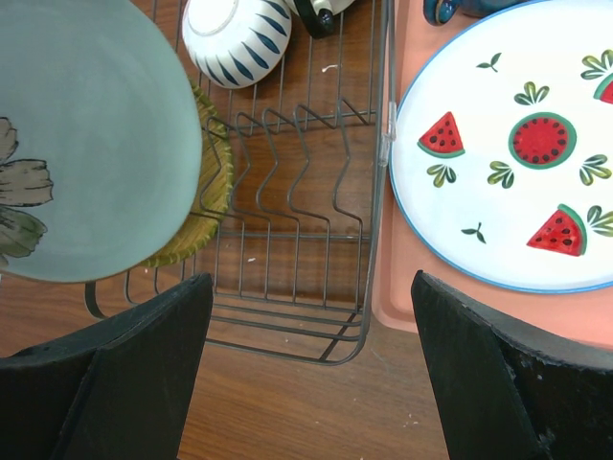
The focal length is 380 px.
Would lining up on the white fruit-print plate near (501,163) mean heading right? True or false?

True.

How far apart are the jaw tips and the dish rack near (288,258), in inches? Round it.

9

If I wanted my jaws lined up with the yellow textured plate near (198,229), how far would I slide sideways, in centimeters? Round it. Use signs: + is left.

11

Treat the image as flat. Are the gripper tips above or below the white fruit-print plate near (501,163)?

Below.

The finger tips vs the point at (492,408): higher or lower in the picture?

Higher.

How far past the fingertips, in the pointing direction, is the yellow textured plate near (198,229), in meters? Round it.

0.16

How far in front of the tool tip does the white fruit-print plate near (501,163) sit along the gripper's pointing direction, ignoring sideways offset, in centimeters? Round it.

13

